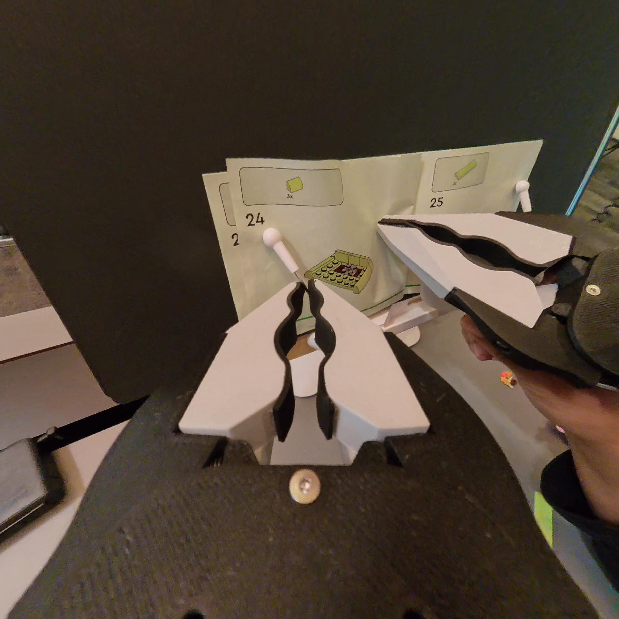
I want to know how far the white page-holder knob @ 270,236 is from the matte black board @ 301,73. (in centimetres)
7.0
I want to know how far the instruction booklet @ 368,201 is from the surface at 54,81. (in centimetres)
14.0
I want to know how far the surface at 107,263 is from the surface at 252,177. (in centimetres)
7.2
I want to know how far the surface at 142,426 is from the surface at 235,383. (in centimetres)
2.4
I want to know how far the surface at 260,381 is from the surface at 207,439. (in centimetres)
2.0
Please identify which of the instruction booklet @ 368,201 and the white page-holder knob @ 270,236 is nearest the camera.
white page-holder knob
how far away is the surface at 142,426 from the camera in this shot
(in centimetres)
6.5
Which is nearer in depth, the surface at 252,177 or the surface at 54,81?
surface at 54,81
